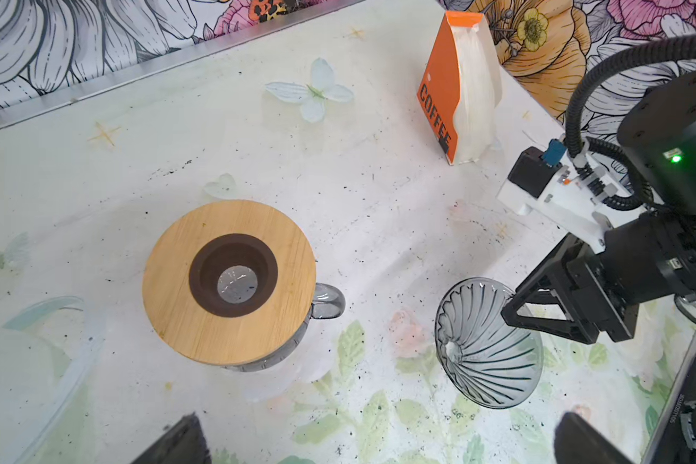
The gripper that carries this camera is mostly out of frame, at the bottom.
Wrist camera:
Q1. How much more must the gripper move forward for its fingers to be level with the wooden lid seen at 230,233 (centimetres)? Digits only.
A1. 19.0

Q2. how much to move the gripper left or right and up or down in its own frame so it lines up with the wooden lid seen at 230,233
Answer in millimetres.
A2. 115 to the left and 38 down

